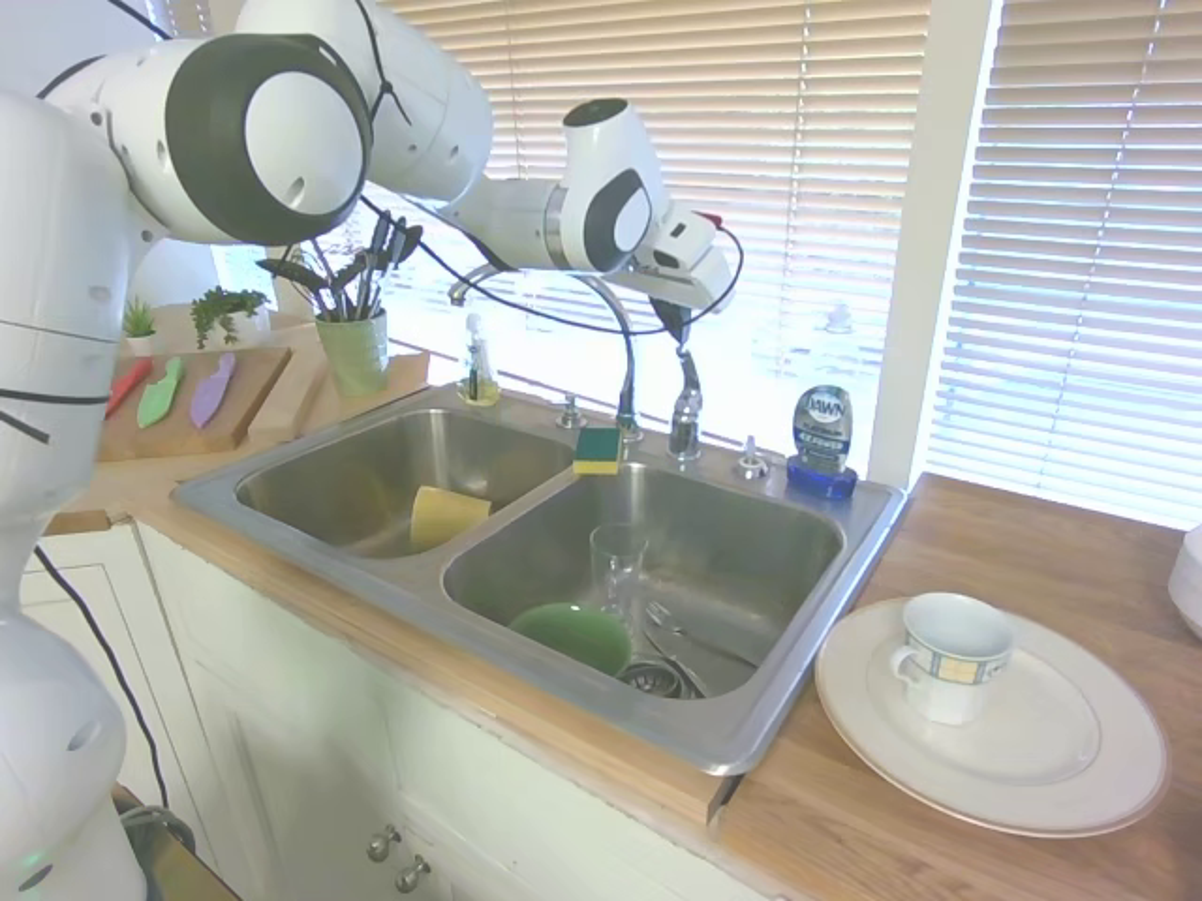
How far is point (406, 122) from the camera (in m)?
0.484
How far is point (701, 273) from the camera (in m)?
0.809
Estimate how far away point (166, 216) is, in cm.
39.9
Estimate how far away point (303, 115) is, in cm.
36.1
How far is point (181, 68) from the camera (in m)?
0.351
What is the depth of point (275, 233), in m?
0.381
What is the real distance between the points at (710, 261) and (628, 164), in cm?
14.7
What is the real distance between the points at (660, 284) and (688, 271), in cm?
8.5
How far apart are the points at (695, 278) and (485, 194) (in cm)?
24.3
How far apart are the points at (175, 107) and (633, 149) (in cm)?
47.1
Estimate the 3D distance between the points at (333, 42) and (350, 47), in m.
0.010
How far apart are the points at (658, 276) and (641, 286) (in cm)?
4.3
